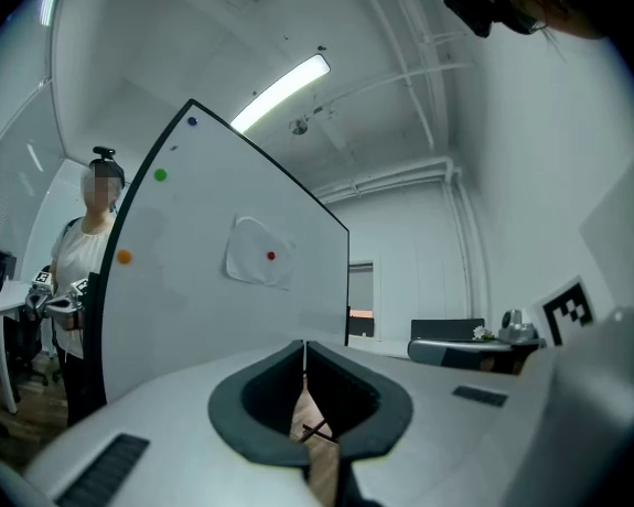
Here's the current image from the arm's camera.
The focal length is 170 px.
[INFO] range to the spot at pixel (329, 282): 93 centimeters
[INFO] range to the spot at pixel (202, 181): 39 centimeters
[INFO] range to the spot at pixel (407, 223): 216 centimeters
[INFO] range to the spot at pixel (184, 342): 30 centimeters
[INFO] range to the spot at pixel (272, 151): 254 centimeters
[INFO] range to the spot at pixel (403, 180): 215 centimeters
